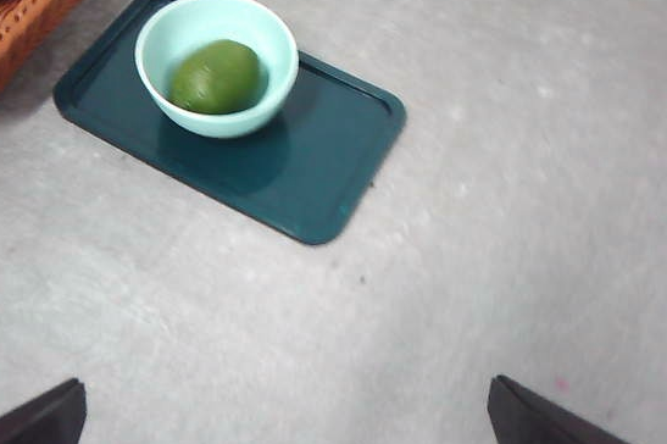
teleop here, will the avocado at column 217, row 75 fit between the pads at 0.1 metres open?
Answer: Yes.
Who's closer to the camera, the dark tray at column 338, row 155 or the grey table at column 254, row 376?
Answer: The grey table.
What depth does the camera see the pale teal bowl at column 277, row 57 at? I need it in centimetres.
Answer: 43.8 centimetres.
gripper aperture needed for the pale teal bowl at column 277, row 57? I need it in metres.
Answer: 0.119 metres.
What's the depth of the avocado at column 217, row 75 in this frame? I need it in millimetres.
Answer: 410 millimetres.
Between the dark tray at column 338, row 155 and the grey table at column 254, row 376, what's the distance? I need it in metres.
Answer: 0.195 metres.
